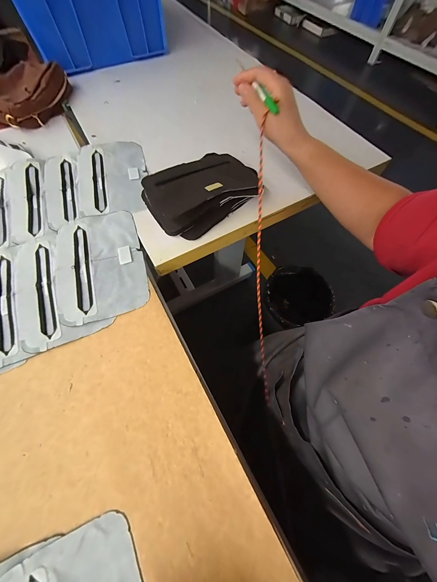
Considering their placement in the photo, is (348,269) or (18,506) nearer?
(18,506)

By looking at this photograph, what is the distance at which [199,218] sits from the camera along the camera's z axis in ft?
1.194

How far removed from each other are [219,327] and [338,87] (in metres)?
2.413

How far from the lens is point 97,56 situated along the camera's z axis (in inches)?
22.97

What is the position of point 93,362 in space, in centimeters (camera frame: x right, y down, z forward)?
(-16.6, 9.6, 29.2)

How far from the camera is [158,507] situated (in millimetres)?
231

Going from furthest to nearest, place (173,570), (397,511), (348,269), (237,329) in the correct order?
(237,329) > (348,269) > (173,570) > (397,511)

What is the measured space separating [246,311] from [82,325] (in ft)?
2.888

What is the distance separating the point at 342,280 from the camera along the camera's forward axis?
96.5 centimetres

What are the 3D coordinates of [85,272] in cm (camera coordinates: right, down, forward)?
(-20.7, -2.9, 34.3)

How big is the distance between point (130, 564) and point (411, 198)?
1.697 ft

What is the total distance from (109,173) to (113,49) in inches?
17.31

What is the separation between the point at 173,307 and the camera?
3.436ft

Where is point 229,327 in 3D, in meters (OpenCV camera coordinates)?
(0.053, 0.184, 1.094)

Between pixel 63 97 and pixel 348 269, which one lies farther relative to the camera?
pixel 348 269

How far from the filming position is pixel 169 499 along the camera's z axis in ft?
0.763

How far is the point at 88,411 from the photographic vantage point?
0.882 ft

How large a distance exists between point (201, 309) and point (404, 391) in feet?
3.078

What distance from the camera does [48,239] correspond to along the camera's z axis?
36.6 centimetres

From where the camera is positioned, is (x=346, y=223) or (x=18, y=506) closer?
(x=18, y=506)

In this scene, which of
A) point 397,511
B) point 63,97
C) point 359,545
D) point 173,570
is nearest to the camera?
point 397,511

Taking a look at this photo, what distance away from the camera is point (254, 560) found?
212mm

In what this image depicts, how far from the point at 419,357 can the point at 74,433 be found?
362 millimetres
